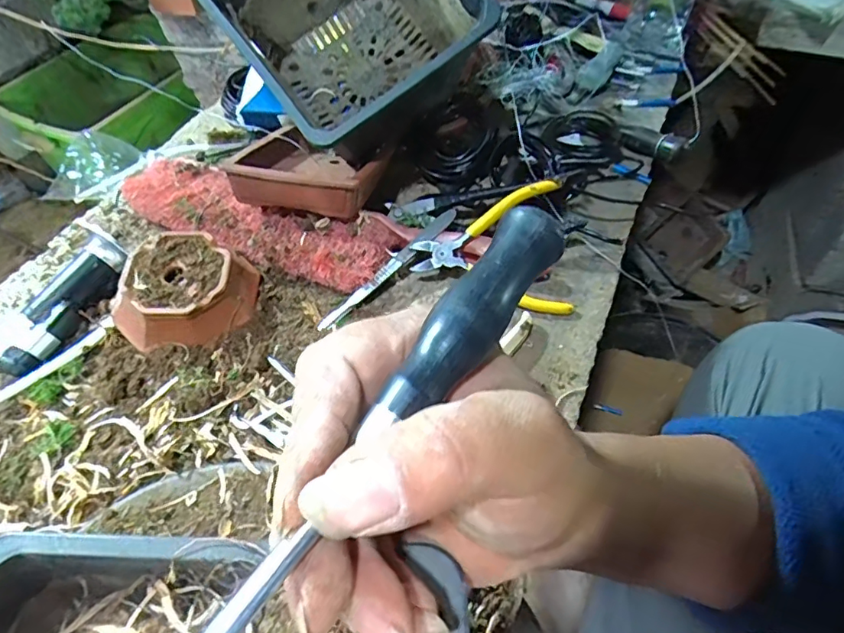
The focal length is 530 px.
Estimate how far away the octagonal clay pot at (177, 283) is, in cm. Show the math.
Edges: (117, 291), (260, 291)
True span across the view ≈ 10.8 cm
Span in pixels = 260 - 117 = 143 px
Distance from the camera = focal length * true span / span in pixels = 530 * 10.8 / 143 = 40.0 cm
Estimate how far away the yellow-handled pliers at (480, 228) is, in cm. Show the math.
Edges: (411, 246), (574, 310)
True span across the view ≈ 13.6 cm
Span in pixels = sqrt((574 - 411)^2 + (310 - 246)^2) = 175 px
Distance from the camera = focal length * true span / span in pixels = 530 * 13.6 / 175 = 41.2 cm
